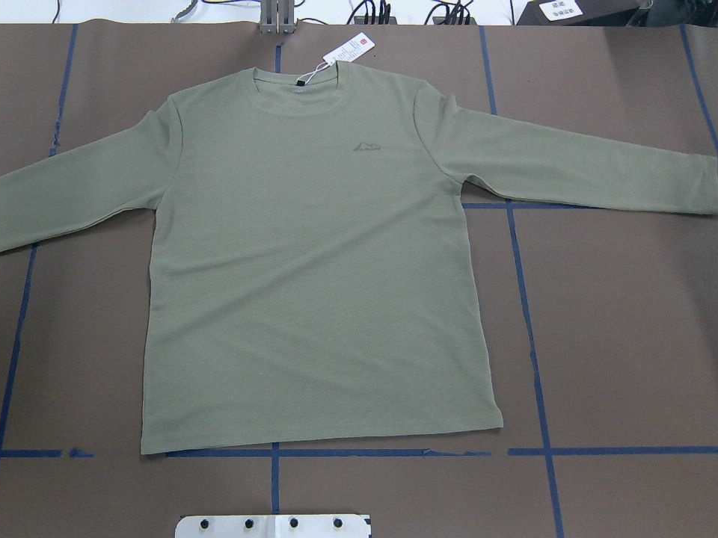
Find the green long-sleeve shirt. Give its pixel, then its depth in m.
(312, 282), 0.852 m
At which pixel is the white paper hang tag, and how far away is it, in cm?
(357, 46), 102.3 cm
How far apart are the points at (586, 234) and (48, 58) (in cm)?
103.5
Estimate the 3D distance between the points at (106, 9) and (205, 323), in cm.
82.8
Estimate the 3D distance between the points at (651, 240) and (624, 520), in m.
0.451
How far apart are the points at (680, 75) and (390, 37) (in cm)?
56.2
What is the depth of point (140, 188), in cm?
90.2
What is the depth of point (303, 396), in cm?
78.4
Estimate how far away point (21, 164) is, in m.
0.923
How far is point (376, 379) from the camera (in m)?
0.795
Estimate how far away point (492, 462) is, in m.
0.757
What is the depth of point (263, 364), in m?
0.797
